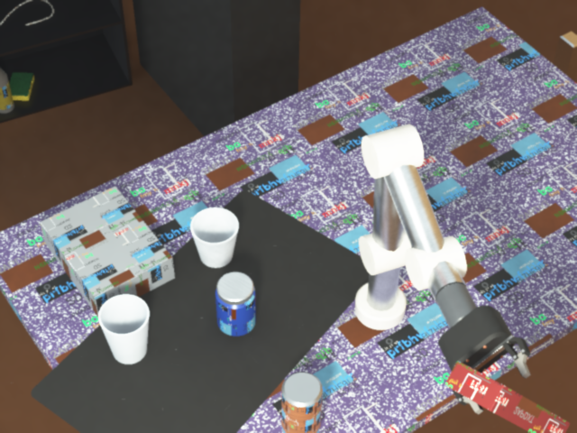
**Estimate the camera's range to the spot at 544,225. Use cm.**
223 cm

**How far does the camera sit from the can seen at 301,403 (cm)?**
182 cm

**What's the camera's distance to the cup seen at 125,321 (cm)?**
202 cm

